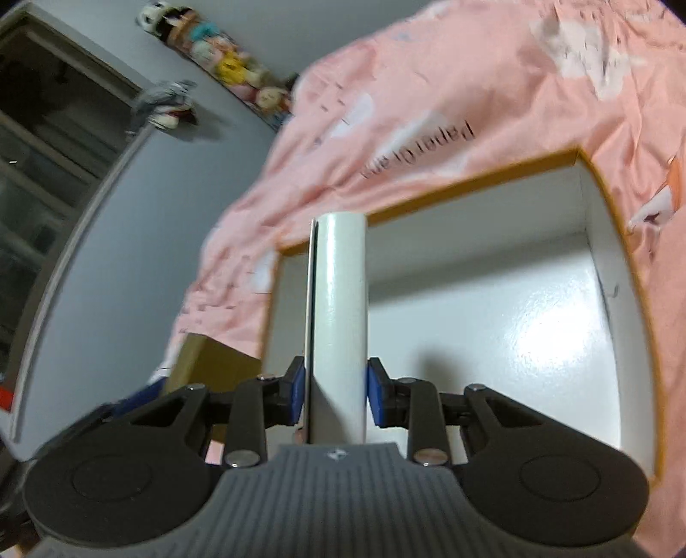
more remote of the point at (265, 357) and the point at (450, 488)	point at (265, 357)
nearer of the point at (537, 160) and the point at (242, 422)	point at (242, 422)
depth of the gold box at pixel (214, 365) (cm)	17
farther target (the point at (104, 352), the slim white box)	point at (104, 352)
